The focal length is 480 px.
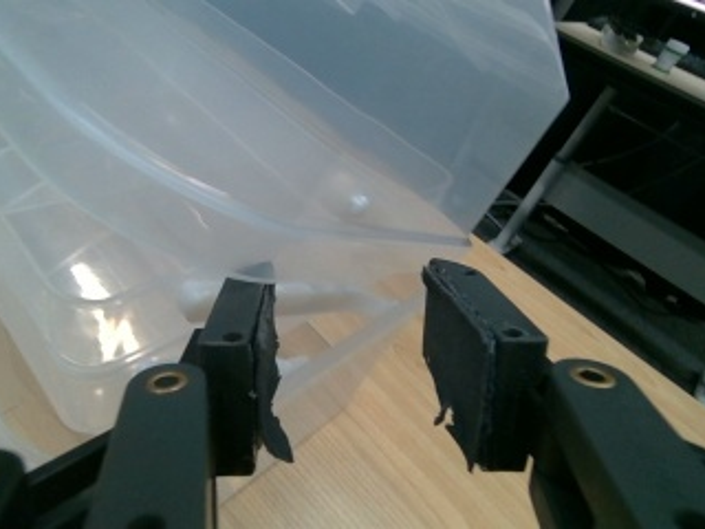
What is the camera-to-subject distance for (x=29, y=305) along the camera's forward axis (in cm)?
24.5

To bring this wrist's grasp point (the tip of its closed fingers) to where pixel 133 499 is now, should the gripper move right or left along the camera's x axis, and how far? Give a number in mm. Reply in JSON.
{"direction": "left", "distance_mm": 21}

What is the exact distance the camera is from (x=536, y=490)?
0.245 ft

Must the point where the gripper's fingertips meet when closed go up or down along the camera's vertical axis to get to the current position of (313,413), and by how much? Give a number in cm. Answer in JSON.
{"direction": "down", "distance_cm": 6.9}

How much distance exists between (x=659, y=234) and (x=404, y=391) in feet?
4.834

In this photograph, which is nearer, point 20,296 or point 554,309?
point 20,296

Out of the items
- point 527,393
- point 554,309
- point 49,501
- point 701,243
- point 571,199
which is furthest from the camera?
point 571,199

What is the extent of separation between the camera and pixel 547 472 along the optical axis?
74 mm

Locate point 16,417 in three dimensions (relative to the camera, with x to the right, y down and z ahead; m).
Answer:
(-0.153, 0.070, 0.204)

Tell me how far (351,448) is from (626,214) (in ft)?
5.002

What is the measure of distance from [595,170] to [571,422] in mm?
1913

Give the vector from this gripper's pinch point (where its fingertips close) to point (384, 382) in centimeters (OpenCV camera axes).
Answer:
(2.0, 6.5, 18.3)

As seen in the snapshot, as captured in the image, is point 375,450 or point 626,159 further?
point 626,159

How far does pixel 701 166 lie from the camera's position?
5.225 feet

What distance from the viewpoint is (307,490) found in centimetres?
22.9

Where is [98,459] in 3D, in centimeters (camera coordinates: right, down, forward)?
(-3.4, 2.6, 6.1)

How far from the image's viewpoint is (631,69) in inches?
36.46

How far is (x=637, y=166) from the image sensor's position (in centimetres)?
168.6

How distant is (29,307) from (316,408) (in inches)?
6.45

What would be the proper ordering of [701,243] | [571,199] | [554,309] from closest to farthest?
[554,309], [701,243], [571,199]

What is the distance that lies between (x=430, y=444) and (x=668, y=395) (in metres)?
0.226

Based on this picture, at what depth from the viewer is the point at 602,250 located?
1945 mm

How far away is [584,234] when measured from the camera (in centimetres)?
196.1

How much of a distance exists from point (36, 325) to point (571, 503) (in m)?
0.261

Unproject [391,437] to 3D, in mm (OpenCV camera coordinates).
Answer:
(21, 96, 268)

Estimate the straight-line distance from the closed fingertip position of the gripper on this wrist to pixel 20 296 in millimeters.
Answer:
225

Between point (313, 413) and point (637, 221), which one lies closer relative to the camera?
point (313, 413)
